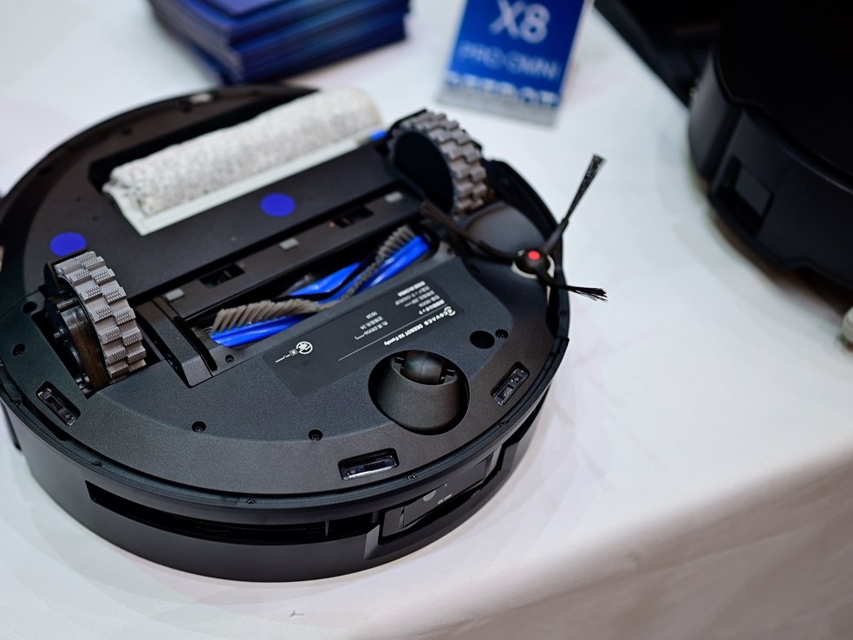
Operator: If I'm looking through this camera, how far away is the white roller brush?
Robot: Approx. 0.920 m.
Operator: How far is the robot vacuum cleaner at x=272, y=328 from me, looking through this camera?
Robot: Approx. 0.843 m.
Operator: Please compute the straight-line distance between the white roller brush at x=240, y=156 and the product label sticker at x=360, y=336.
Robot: Approx. 0.165 m.
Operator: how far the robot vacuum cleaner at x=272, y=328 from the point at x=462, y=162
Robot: Approx. 0.156 m.
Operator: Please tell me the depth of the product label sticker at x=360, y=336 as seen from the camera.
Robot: Approx. 0.821 m.
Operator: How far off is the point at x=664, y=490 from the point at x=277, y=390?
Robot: Approx. 0.242 m.
